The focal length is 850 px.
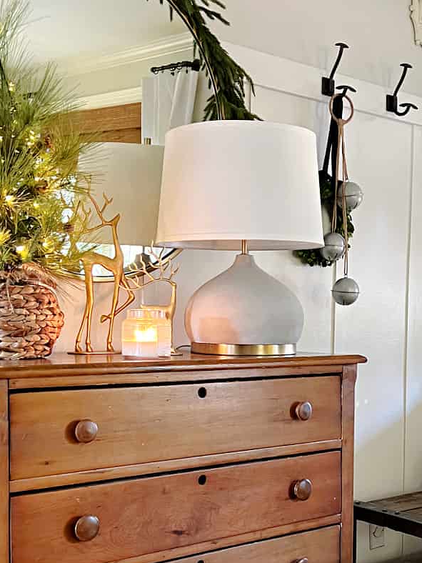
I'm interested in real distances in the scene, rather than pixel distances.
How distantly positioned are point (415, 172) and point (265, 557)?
169cm

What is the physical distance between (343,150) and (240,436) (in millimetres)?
1241

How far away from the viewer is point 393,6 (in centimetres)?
309

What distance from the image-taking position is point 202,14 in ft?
8.27

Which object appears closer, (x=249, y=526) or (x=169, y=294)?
(x=249, y=526)

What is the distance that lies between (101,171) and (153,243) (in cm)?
22

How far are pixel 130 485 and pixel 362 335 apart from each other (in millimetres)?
1396

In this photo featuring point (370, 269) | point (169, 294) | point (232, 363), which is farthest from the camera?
point (370, 269)

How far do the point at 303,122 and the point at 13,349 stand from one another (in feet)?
4.53

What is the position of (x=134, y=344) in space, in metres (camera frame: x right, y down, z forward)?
(-0.17, 0.14, 1.94)

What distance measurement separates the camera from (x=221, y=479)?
189cm

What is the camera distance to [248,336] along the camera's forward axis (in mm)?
2042

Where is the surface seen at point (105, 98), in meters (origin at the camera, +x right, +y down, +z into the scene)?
(-0.26, -0.46, 2.22)

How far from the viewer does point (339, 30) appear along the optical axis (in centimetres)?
292

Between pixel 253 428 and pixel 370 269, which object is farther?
pixel 370 269

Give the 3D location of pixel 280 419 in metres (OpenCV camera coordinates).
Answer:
(0.17, 0.33, 2.01)

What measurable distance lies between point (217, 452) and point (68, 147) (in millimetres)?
815

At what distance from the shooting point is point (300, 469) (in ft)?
6.70

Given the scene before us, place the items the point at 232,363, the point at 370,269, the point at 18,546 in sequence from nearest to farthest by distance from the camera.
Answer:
1. the point at 18,546
2. the point at 232,363
3. the point at 370,269

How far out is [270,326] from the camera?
206 centimetres

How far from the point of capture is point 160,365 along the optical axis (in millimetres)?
1772

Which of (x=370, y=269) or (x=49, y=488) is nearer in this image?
(x=49, y=488)

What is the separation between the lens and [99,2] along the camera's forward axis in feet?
7.41
